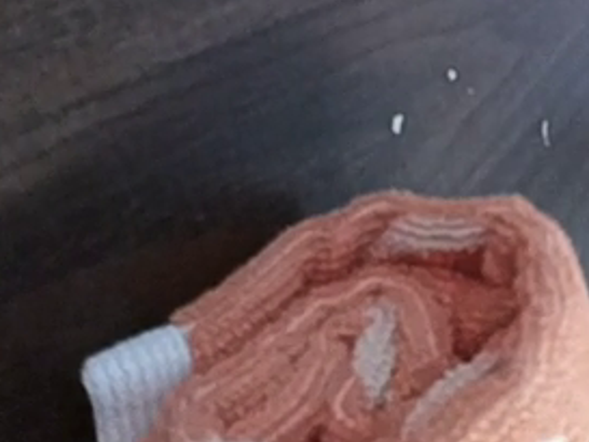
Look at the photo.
<question>Need depth of pixel x=324, y=238 from the camera. Answer in cm. Leave out the unit.</question>
<answer>10.1</answer>
<question>Need depth of pixel x=156, y=24 from the camera. Answer in cm. Leave out the unit.</question>
<answer>8.9</answer>
<question>Need depth of pixel x=83, y=214 from the camera. Answer in cm. Leave out the unit.</question>
<answer>8.4</answer>
<question>Need depth of pixel x=490, y=358 from the camera. Answer in cm. Leave out the unit.</question>
<answer>8.2</answer>
<question>Need depth of pixel x=76, y=399 from the camera. Answer in cm. Leave out the unit.</question>
<answer>8.5</answer>
<question>Need depth of pixel x=350, y=52 from the camera. Answer in cm. Leave out the unit.</question>
<answer>11.8</answer>
<question>I'd like to know the distance between pixel x=76, y=399 and pixel x=490, y=358. Answer in cm. Leave out the unit.</question>
<answer>5.0</answer>
